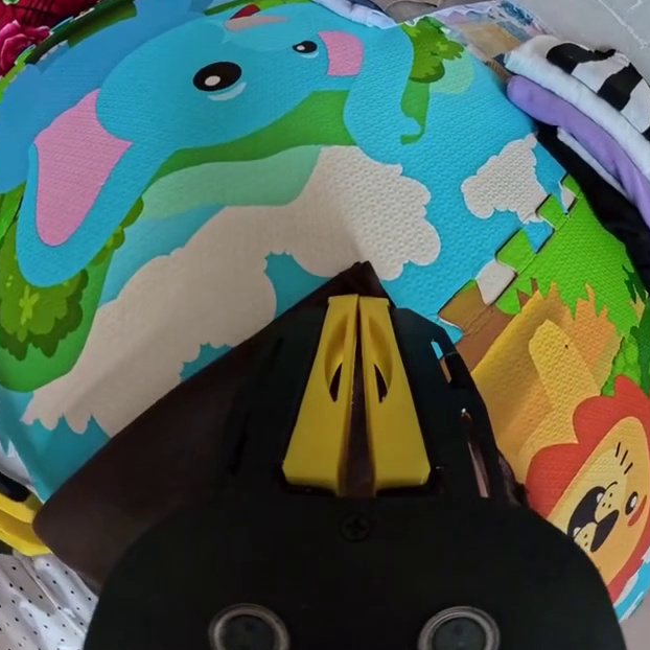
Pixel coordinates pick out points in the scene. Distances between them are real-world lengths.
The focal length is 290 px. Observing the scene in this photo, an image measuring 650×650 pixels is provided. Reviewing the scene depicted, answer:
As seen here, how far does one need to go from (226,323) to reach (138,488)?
136 mm

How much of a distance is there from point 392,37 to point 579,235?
316mm

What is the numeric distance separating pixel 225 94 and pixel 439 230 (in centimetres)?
22.9

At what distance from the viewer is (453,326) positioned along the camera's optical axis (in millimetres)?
201

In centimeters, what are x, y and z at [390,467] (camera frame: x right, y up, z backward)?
(1.4, -3.3, -6.2)

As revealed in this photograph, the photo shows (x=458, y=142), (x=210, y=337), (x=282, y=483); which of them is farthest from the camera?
(x=458, y=142)

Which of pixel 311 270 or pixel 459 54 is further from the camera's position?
pixel 459 54

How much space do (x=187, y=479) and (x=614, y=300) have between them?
0.430 metres

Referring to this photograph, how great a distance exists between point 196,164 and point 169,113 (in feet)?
0.241

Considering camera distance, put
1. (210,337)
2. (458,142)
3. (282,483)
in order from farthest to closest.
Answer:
(458,142) > (210,337) > (282,483)

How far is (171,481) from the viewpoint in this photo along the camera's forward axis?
17.0 cm

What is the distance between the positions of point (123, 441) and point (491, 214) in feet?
1.118

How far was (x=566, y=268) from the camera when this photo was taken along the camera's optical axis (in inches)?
8.59

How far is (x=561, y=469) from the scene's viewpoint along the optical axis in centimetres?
19.2

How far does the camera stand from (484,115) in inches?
9.18

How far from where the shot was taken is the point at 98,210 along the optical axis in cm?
18.9

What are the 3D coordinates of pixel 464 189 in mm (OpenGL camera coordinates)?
(120, 117, -219)

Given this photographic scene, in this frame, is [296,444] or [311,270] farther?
[311,270]

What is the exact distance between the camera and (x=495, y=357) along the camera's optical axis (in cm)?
20.2

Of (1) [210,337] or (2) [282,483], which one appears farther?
(1) [210,337]

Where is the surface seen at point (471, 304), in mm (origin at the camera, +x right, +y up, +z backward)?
(112, 15, -206)

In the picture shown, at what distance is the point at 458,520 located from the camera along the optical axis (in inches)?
1.79

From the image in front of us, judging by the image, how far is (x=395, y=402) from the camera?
76 millimetres
